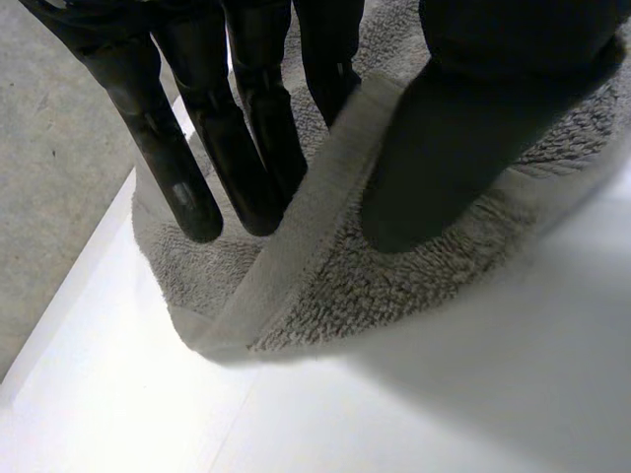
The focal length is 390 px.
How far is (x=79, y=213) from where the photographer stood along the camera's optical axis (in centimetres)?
58.8

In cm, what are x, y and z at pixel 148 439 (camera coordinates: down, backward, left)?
(11.2, -21.4, 9.4)

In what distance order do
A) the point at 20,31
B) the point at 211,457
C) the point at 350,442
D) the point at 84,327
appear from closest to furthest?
the point at 350,442, the point at 211,457, the point at 84,327, the point at 20,31

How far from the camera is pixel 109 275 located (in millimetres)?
403

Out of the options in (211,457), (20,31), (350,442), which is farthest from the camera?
(20,31)

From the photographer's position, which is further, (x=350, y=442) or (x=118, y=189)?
(x=118, y=189)

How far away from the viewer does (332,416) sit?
5.66 inches

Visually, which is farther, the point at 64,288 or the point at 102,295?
the point at 64,288

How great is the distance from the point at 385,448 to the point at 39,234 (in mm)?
614

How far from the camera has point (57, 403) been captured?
338 mm

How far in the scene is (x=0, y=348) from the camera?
21.74 inches

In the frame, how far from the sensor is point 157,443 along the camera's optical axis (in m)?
0.206

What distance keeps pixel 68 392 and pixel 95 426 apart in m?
0.086

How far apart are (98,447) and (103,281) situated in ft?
0.658

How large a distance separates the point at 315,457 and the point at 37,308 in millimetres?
600

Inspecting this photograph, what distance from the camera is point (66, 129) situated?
56.3 cm

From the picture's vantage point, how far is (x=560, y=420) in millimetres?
103

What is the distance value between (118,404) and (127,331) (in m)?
0.063

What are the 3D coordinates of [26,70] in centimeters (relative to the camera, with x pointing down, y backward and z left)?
(-23.3, -52.6, 39.8)

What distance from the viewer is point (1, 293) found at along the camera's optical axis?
54.4 cm

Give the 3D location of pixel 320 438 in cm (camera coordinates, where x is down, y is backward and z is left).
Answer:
(7.3, -14.2, -0.2)

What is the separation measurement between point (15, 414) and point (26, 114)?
390 millimetres

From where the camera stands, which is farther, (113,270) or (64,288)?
(64,288)
